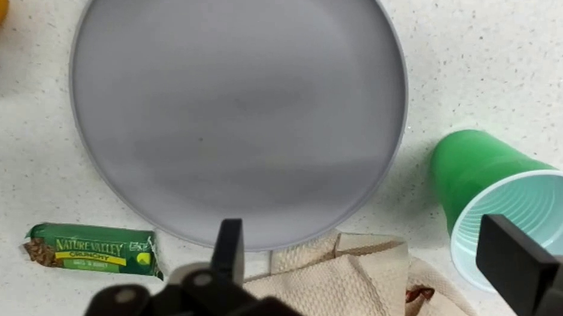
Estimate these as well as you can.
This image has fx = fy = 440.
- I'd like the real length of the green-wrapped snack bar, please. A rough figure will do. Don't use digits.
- twelve centimetres
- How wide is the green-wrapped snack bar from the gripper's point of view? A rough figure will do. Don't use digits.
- four centimetres
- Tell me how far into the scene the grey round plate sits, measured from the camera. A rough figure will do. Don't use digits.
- thirty-six centimetres
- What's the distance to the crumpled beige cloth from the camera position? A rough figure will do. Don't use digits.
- forty-one centimetres
